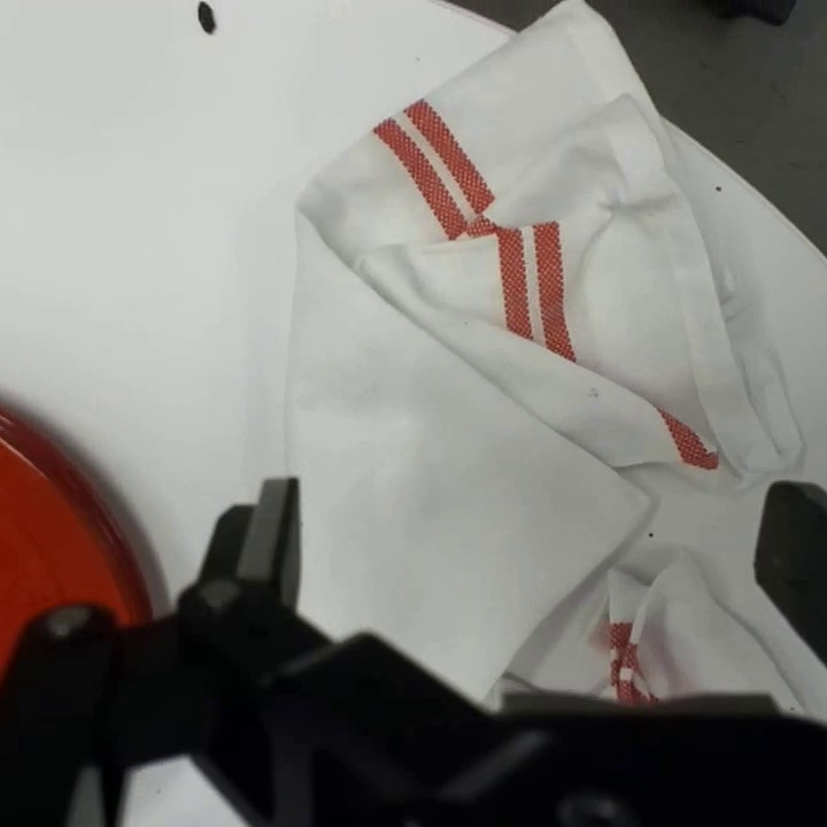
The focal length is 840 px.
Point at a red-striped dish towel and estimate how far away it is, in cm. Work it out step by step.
Position in the image: (518, 360)
Edge pixels: (346, 151), (610, 552)
Span in the image = sqrt((610 - 346)**2 + (552 - 151)**2) = 480 px
Real span ~ 20.5 cm
Depth = focal length * real span / span in the image = 840 * 20.5 / 480 = 35.9 cm
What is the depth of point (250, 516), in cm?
14.7
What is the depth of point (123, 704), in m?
0.101
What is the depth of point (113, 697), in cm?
9.5
